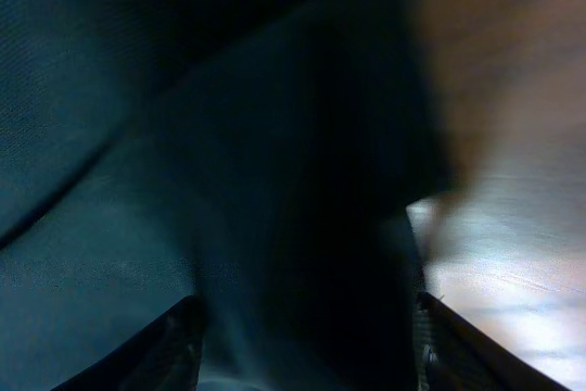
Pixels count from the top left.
how far do my fingers have to go to hit the black cloth at pixel <201, 147>, each way
[A] 29mm right, 42mm up and 24mm forward
[B] 29mm right, 42mm down and 24mm forward
[C] 29mm left, 42mm down and 24mm forward
[D] 29mm left, 42mm up and 24mm forward
D
